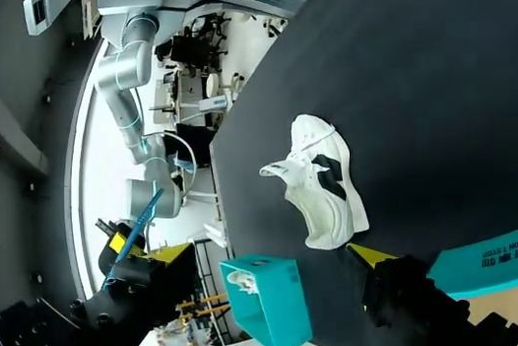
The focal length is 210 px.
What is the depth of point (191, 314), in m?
2.097
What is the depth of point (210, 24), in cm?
324.0
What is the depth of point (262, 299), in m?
0.477
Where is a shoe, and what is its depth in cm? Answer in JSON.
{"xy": [313, 173], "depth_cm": 37.3}
